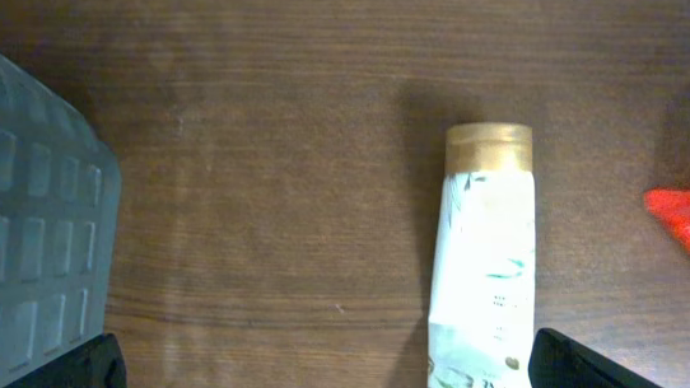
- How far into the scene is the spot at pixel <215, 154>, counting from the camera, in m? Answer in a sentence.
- Along the camera's viewing axis, the spot at pixel <215, 154> is 0.277 m out.
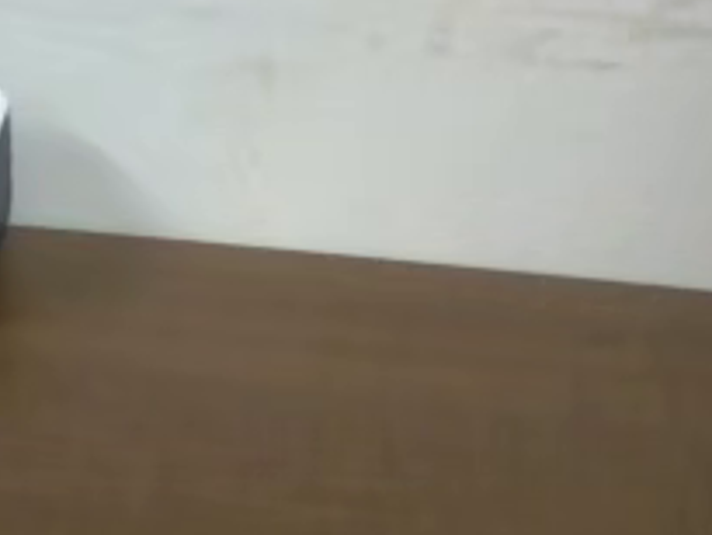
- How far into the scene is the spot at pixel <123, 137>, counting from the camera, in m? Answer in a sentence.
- Along the camera's viewing axis, the spot at pixel <123, 137> is 0.615 m out.
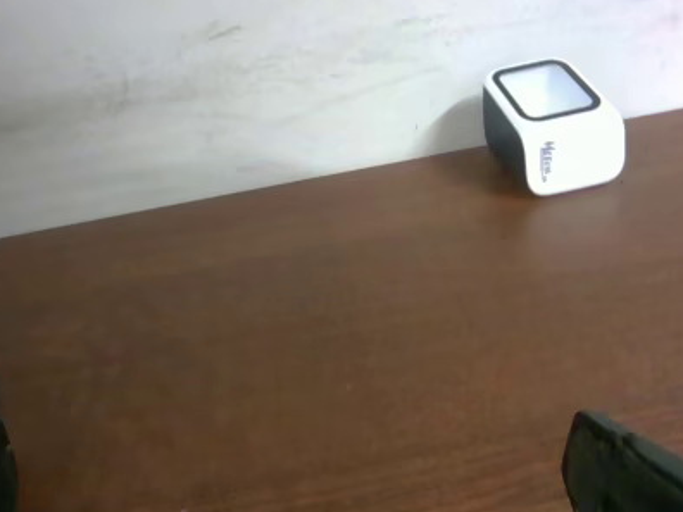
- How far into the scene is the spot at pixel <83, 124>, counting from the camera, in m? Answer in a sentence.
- Along the camera's viewing axis, the spot at pixel <83, 124> is 0.571 m out.
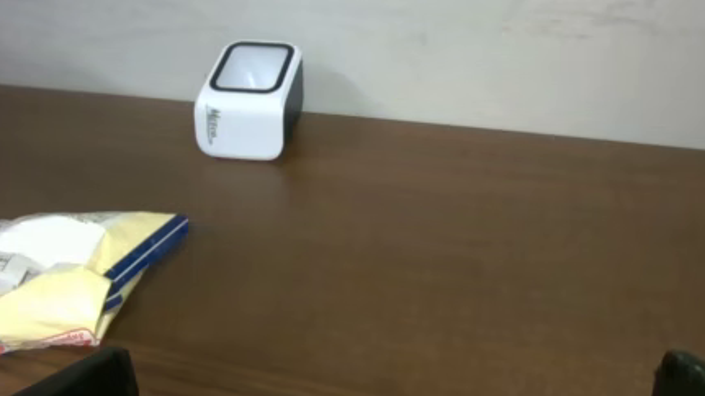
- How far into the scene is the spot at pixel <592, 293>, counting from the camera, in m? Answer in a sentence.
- Along the camera's viewing axis, the spot at pixel <592, 293> is 0.366 m out.
